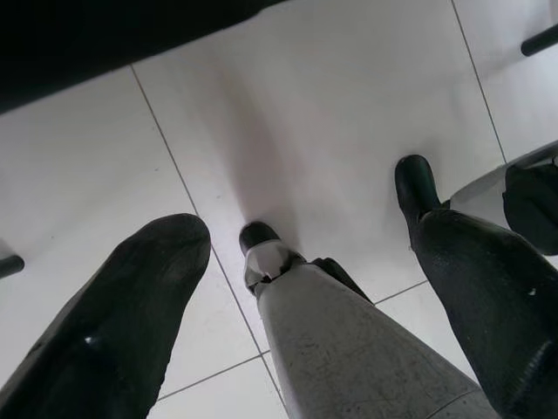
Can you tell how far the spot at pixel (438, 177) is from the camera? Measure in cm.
64.4
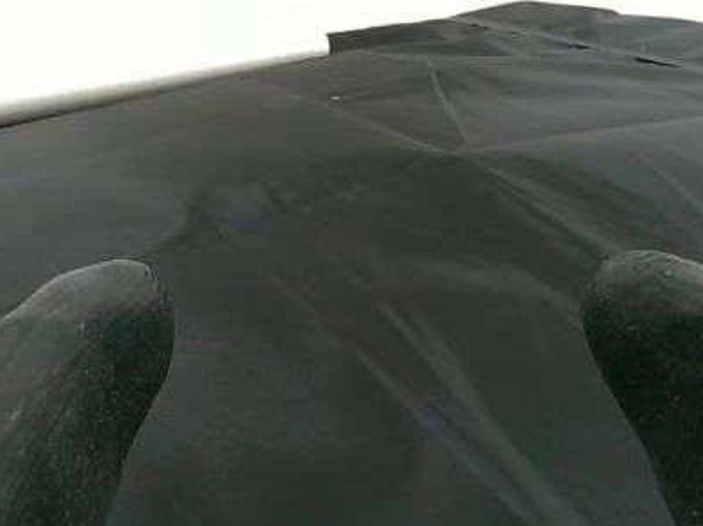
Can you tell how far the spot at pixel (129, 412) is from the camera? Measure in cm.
8.4
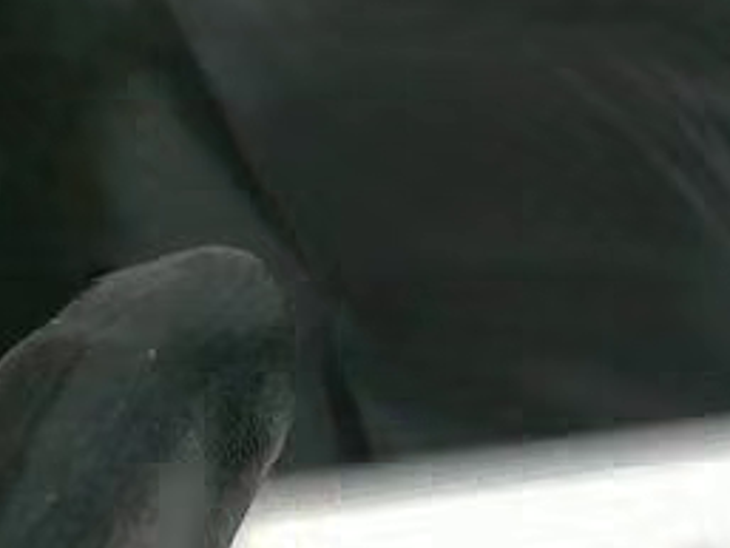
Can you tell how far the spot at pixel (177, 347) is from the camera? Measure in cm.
8.0
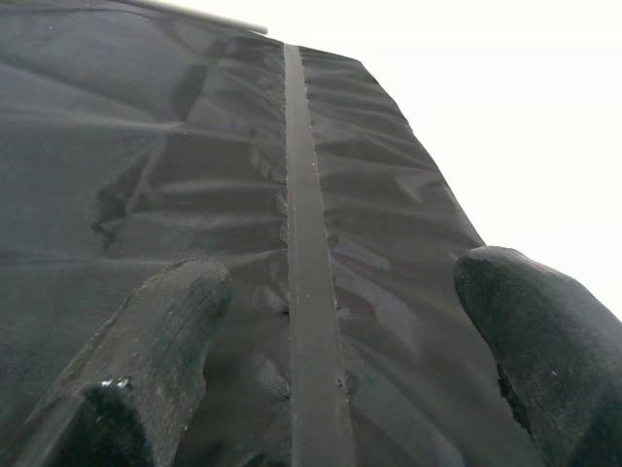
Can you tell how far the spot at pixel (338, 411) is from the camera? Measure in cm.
11.3
